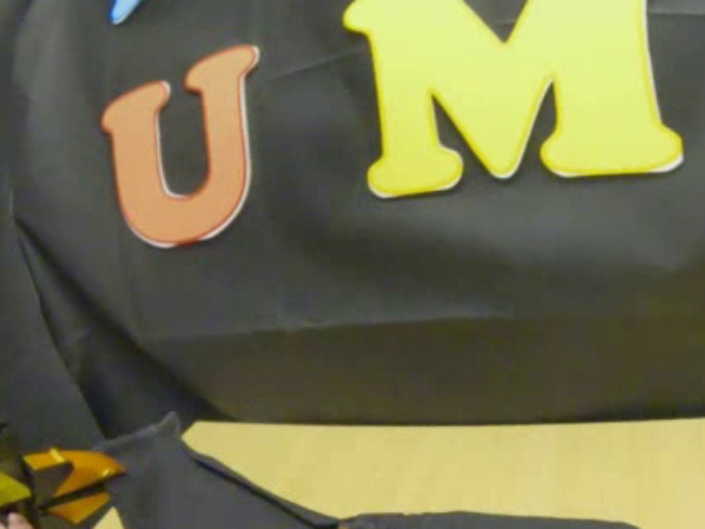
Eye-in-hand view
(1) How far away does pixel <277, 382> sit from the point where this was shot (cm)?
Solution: 79.9 centimeters
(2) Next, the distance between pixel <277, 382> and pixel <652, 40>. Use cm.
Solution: 72.0 centimeters
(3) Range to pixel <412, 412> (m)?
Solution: 0.711 meters
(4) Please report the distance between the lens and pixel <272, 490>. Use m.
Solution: 0.649 meters
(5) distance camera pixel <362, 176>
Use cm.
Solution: 66.1 centimeters
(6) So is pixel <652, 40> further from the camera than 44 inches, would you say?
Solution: Nope
